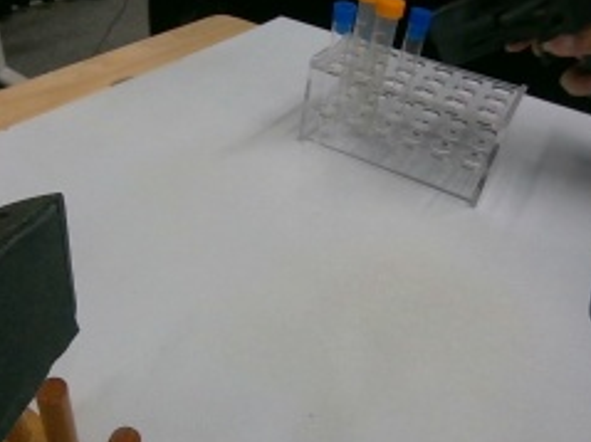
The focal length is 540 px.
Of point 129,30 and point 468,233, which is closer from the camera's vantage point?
point 468,233

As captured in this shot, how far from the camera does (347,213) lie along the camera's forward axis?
0.39m

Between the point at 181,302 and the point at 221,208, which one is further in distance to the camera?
the point at 221,208

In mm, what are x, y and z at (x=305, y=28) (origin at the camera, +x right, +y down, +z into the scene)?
(12, -245, 672)

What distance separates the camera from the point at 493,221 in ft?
1.31

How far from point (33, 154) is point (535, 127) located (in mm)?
452

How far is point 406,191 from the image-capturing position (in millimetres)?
416

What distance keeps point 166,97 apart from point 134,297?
0.802 feet

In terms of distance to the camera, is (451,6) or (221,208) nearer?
(221,208)

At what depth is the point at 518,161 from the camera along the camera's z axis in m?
0.47

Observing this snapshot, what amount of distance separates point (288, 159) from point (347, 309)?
15.8 cm

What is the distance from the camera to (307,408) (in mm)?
263

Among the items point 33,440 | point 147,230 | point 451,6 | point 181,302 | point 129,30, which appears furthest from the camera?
point 129,30

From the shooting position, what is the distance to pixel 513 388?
0.940 ft

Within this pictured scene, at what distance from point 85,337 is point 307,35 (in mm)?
489

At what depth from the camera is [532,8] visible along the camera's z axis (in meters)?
0.35

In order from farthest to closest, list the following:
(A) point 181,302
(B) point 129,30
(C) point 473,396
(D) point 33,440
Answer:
(B) point 129,30 → (A) point 181,302 → (C) point 473,396 → (D) point 33,440

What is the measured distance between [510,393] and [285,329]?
12.2cm

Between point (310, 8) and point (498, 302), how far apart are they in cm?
107.7

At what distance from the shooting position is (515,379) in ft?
0.96

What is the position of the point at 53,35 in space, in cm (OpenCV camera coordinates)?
(-95.9, -73.4, 206.2)

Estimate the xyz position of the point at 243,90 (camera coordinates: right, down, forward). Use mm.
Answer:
(-51, -128, 518)

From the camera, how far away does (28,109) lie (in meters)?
0.48
